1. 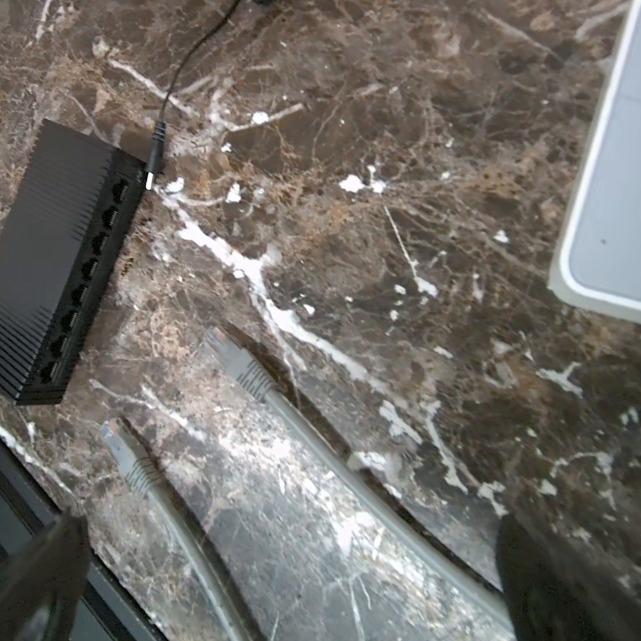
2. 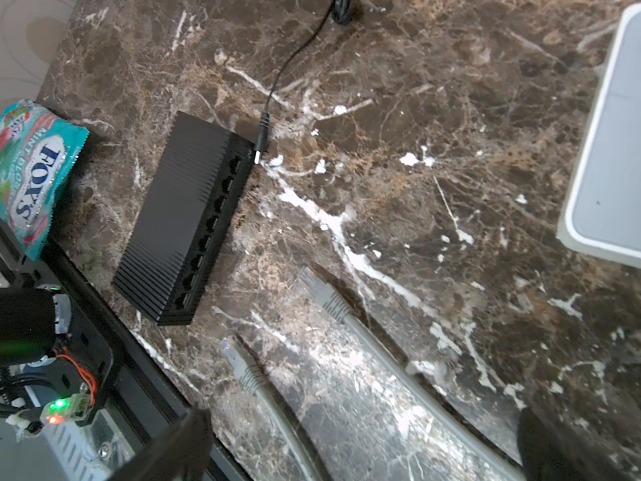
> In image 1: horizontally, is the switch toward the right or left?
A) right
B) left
B) left
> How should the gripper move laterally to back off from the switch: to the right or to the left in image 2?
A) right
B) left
A) right
